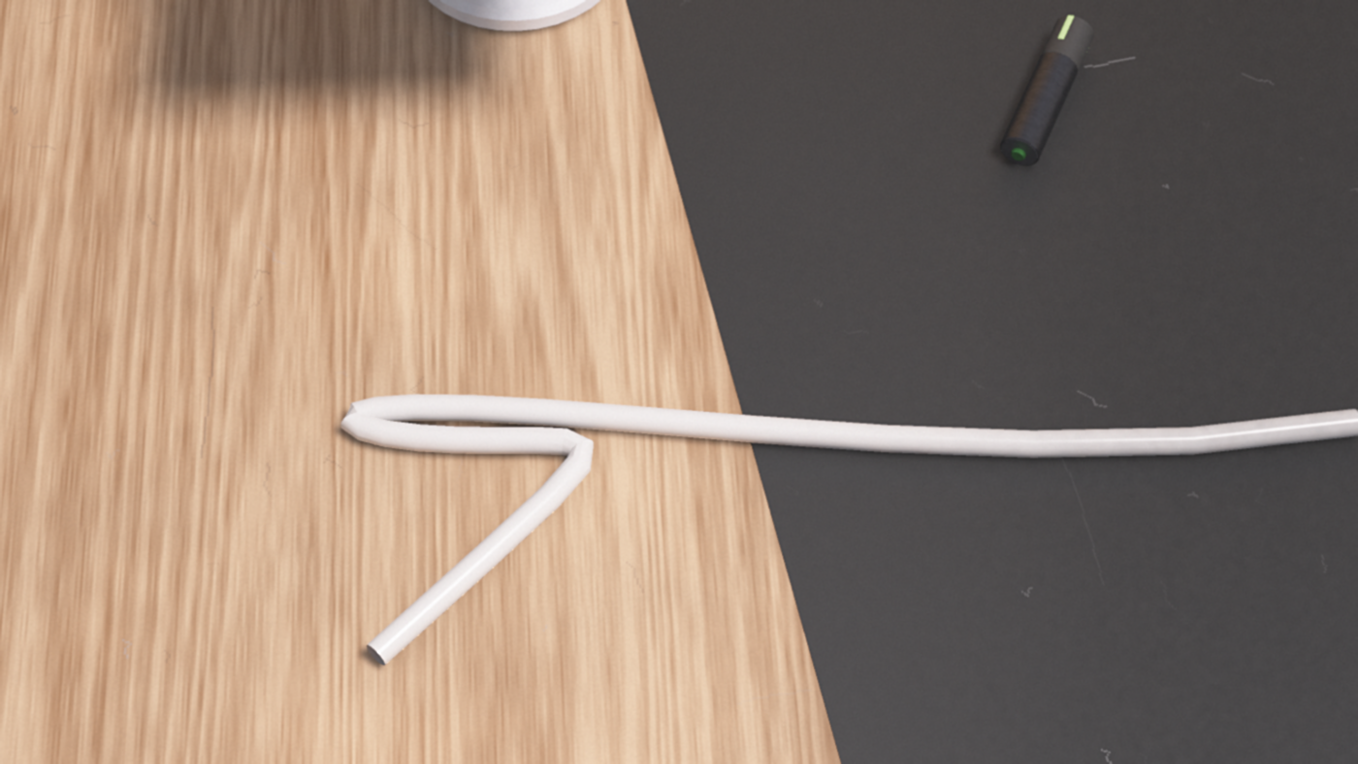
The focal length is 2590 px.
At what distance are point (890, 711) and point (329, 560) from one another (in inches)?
5.24

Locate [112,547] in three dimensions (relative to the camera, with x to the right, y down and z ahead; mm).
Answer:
(-131, 38, 599)

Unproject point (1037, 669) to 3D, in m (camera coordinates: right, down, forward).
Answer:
(0.080, 0.064, 0.578)

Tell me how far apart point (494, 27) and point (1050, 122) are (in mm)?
147

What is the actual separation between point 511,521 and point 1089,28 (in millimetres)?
204

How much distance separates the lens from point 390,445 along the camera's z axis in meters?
0.609

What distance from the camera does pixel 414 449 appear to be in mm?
608

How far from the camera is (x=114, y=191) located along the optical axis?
25.81 inches

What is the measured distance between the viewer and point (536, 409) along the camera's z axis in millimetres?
610

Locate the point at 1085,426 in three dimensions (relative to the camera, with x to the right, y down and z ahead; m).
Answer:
(0.096, 0.010, 0.613)

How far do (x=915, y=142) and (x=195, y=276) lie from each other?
18.4 centimetres

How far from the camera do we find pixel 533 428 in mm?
608

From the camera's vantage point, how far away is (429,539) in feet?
1.965

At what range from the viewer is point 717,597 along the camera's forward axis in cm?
59.0

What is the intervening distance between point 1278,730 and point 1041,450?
84mm

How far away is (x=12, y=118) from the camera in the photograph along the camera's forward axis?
0.669 m

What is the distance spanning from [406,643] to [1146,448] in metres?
0.177

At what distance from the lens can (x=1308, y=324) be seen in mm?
628
